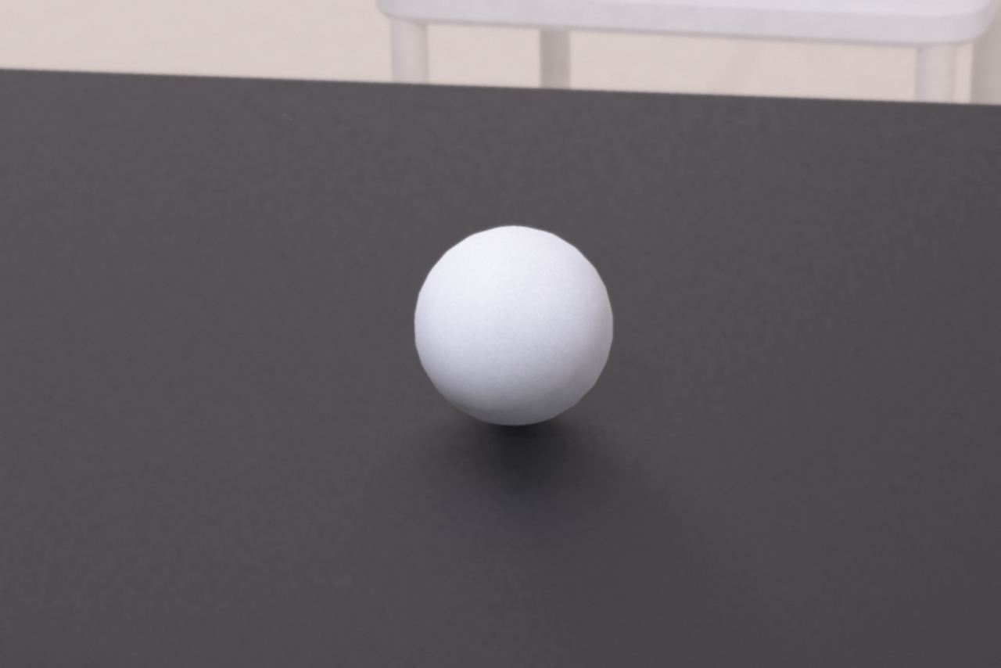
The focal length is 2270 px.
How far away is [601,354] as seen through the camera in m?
0.480

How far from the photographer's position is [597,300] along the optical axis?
47.8 centimetres

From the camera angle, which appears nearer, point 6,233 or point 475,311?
point 475,311

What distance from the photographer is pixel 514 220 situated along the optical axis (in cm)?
62.5

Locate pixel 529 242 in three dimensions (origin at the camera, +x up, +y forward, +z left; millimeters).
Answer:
(19, 476, -6)

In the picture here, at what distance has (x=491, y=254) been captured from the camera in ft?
1.555

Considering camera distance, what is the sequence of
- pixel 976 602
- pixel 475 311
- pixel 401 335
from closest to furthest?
pixel 976 602
pixel 475 311
pixel 401 335

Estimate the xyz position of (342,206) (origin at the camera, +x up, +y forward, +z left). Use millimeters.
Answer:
(36, 640, 45)

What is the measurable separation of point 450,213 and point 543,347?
169 millimetres

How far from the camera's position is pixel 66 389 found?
1.697 ft

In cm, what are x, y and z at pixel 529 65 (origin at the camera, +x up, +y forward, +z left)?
(38.4, 324.0, -4.2)

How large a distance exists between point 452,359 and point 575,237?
14.4cm

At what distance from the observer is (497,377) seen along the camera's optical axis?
18.52 inches

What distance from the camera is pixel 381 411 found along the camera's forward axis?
501 millimetres

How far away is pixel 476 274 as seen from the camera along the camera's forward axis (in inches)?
18.57

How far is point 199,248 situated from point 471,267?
0.155 m

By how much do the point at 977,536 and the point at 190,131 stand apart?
35.4 cm

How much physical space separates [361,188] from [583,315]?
0.196 m

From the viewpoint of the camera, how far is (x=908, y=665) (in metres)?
0.391

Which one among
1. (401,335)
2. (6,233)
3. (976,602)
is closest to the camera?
(976,602)

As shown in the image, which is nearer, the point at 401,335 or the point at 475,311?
the point at 475,311

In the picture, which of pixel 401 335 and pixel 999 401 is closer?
pixel 999 401

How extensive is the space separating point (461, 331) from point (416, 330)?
0.056 feet
